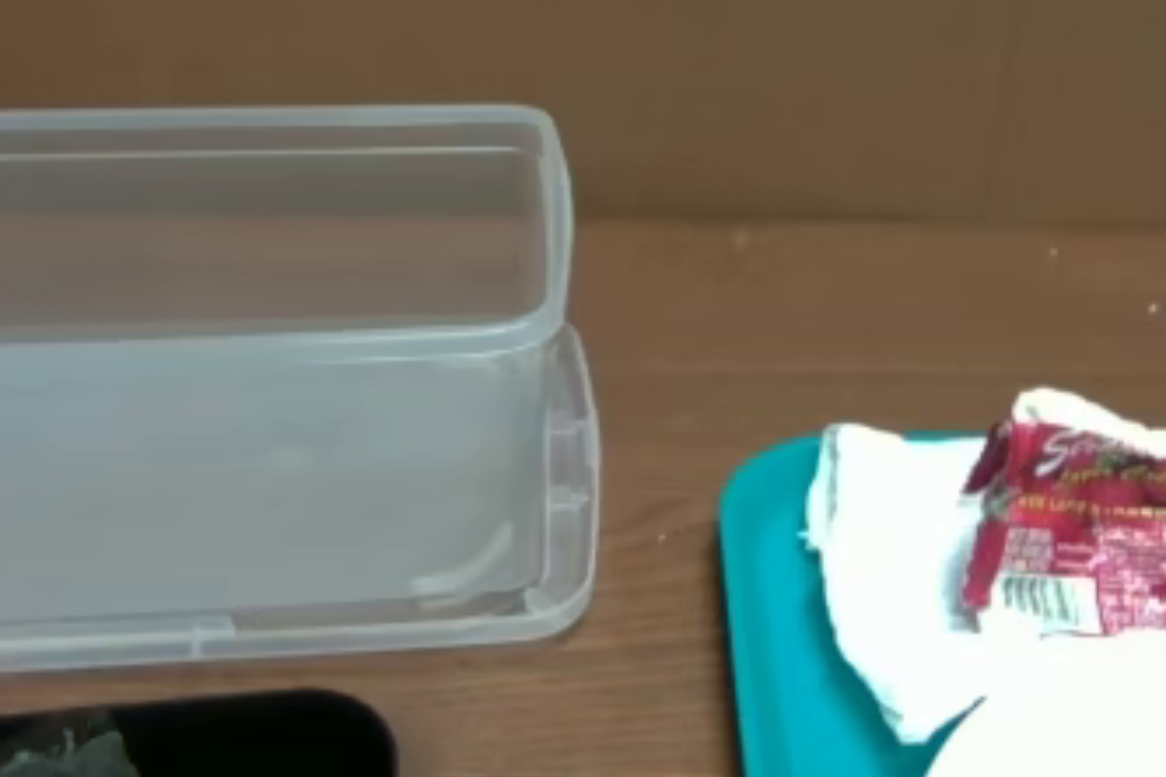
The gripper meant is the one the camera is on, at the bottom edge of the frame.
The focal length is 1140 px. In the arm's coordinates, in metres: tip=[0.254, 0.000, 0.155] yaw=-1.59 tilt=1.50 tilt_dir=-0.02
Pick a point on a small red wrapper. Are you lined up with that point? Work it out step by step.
Small red wrapper: pixel (1118, 544)
Spot straight below the gripper: below the picture
Error right in the picture ~ 0.134 m
Error up in the picture ~ 0.202 m
Picture right, in the arm's axes = (cos(yaw), sin(yaw)) = (cos(-1.59), sin(-1.59)) = (-0.019, -1.000)
Picture up, in the arm's axes = (-sin(yaw), cos(yaw)) = (1.000, -0.019)
Move = error right * picture right + error up * picture up = 0.134 * (-0.019, -1.000) + 0.202 * (1.000, -0.019) = (0.199, -0.138) m
New position = tip + move = (0.254, 0.000) + (0.199, -0.138) = (0.453, -0.138) m
Distance to move = sqrt(0.199**2 + (-0.138)**2) = 0.242 m
Lined up (within 0.02 m)? 0.242 >= 0.02, so no
